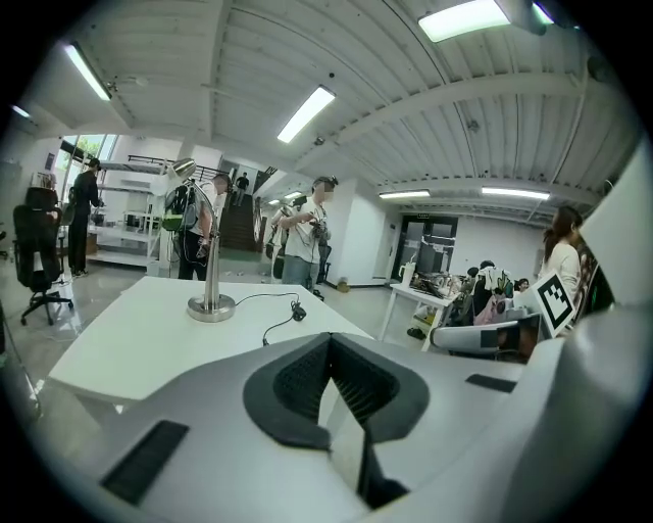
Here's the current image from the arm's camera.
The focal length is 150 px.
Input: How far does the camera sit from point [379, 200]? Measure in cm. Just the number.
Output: 408
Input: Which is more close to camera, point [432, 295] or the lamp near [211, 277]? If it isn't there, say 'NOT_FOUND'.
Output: lamp near [211, 277]
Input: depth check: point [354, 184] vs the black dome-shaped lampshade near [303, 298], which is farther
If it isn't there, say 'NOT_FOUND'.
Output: NOT_FOUND
